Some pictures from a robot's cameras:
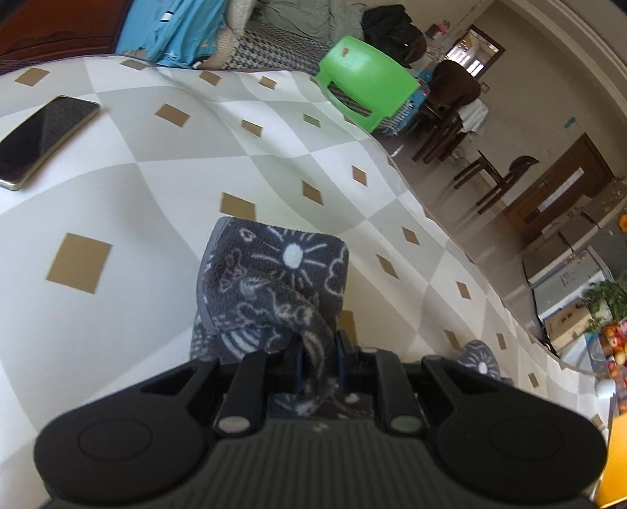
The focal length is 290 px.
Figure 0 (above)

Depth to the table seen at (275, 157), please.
45.0 cm
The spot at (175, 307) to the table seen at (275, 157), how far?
32.9 cm
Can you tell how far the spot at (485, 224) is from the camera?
241.9 cm
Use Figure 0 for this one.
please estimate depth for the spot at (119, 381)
14.8 cm
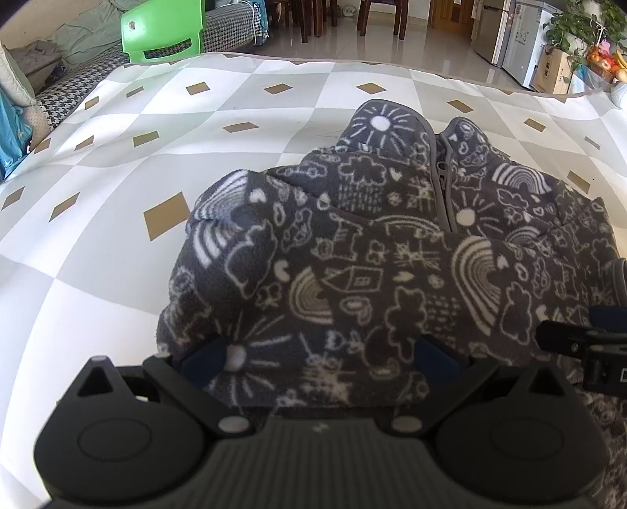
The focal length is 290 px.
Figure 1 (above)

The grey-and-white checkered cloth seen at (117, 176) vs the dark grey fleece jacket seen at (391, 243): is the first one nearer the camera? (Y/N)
N
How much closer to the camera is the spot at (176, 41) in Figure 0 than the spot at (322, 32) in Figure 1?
141.5 cm
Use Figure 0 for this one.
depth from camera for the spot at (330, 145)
59.1 cm
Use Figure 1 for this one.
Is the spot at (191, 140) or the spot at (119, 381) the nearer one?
the spot at (119, 381)
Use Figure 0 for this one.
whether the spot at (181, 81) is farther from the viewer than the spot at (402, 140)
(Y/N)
N
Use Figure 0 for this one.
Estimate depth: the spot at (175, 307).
20.1 cm
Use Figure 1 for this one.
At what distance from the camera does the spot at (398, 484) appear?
4.0 cm
